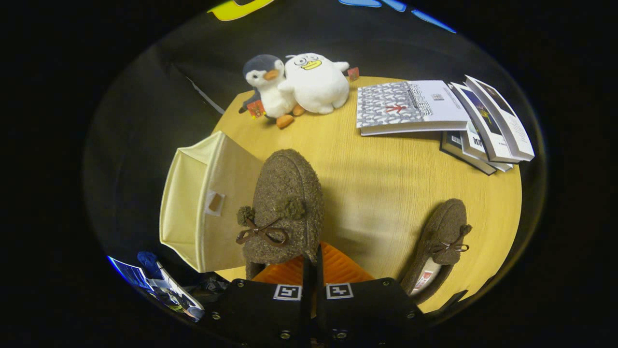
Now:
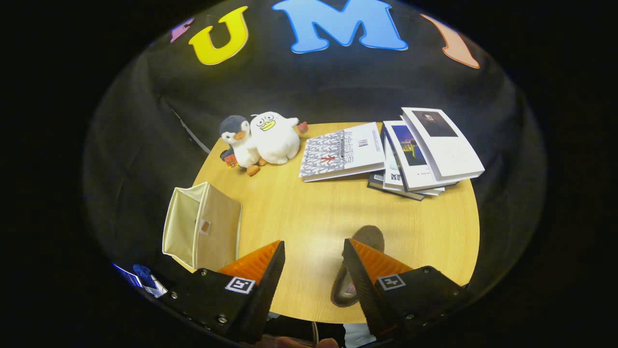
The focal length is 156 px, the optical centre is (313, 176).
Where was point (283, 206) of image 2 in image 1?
[334, 167]
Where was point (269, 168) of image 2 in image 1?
[307, 119]
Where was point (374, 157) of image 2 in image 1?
[456, 114]
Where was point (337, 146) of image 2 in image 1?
[405, 96]
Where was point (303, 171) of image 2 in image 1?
[362, 121]
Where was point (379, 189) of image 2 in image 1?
[453, 154]
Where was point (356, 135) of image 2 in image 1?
[425, 89]
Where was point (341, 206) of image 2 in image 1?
[412, 171]
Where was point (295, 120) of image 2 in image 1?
[345, 64]
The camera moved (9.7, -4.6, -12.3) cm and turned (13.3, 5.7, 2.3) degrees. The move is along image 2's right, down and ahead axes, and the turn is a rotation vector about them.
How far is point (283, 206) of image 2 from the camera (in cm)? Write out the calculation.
Match in image 1: (334, 167)
Lens distortion: small
With the camera's turn undone = (334, 167) rotated by (-13.3, -5.7, -2.3) degrees = (319, 203)
Shift in x = 319 - 283 = 36 px
Pixels from centre = 319 - 313 = 6 px
Depth = (focal length * move right - pixels from centre * move ahead) / shift = (156 * 9.7 - 6 * (-12.3)) / 36 = (1513.2 - (-73.8)) / 36 = 1587 / 36 = 44.1 cm
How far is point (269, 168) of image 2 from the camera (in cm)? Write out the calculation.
Match in image 1: (307, 119)
Lens distortion: too large to triangulate
Depth: about 54.1 cm
